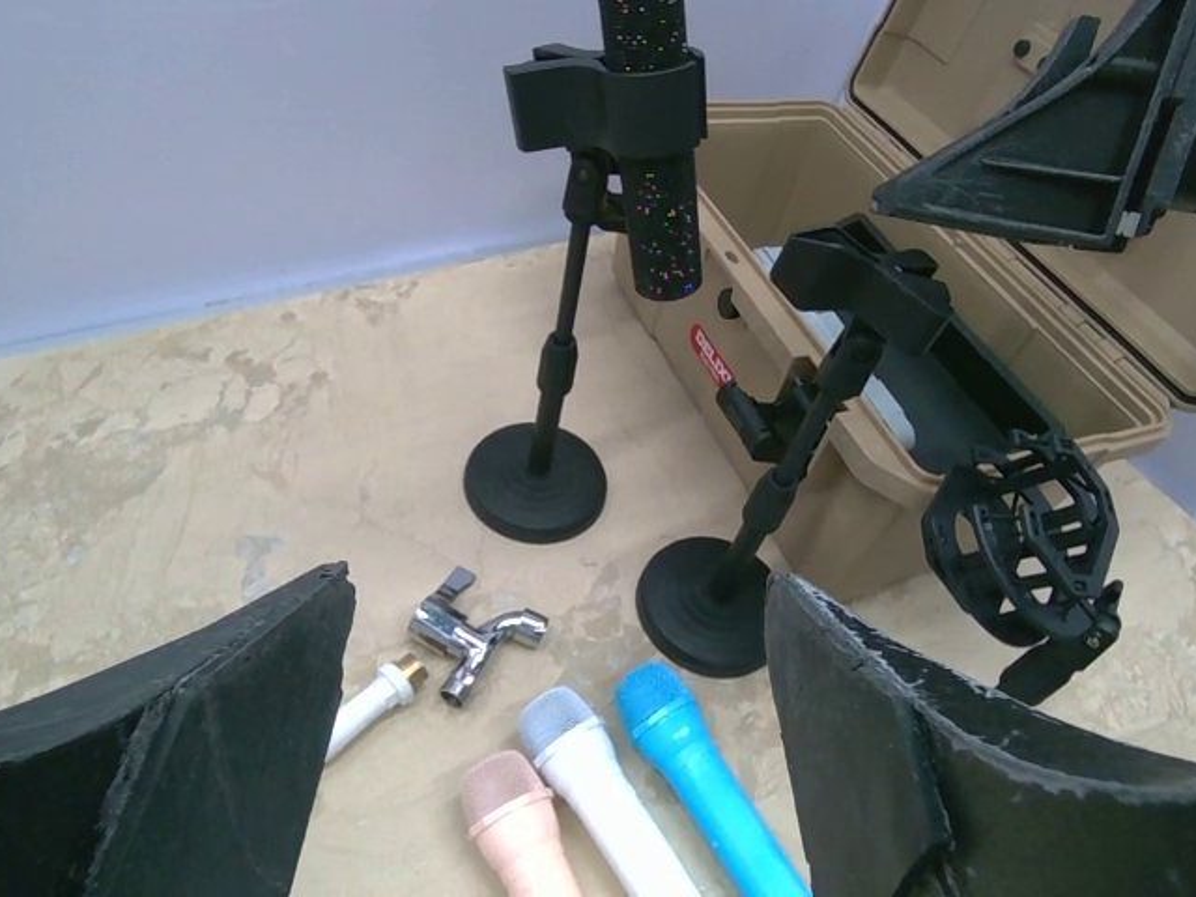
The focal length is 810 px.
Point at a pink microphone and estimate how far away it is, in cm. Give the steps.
Position in the image: (511, 813)
Edges: (476, 842), (555, 819)
Span in the image = √((555 − 476)² + (842 − 819)²) = 82 px
Physical span ≈ 4.3 cm
Depth = focal length × physical span ÷ span in the image = 810 × 4.3 ÷ 82 = 42.5 cm
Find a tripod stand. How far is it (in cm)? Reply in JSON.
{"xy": [840, 271], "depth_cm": 36.1}
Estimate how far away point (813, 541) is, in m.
0.573
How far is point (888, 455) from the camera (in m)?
0.466
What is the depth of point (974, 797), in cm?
6.6
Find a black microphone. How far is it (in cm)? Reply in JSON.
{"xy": [669, 185], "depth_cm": 40.4}
